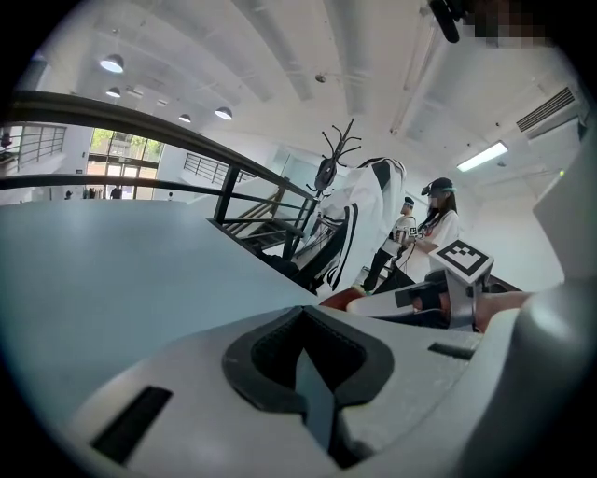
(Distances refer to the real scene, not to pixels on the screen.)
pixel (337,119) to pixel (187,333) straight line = 445 cm
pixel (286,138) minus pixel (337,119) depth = 52 cm
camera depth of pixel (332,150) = 111 cm
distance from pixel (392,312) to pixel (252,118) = 555 cm
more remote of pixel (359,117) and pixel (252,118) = Pixel (252,118)
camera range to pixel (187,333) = 11 cm
